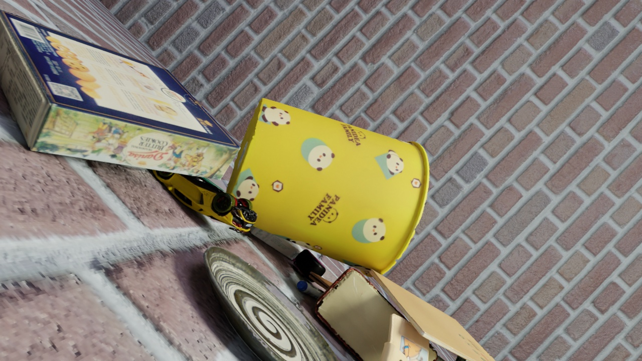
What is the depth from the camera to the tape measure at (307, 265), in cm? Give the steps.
Edges: (299, 252), (322, 276)
Real size across the line of sight ≈ 5.7 cm
Apparent size = √((322 - 299)² + (276 - 252)²) = 33 px
Focal length ≈ 460 px
Depth = focal length · real size / apparent size = 460 · 5.7 / 33 = 79.5 cm
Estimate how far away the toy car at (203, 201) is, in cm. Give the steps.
Edges: (151, 171), (255, 222)
Real size across the line of sight ≈ 14.2 cm
Apparent size = √((255 - 151)² + (222 - 171)²) = 116 px
Depth = focal length · real size / apparent size = 460 · 14.2 / 116 = 56.3 cm
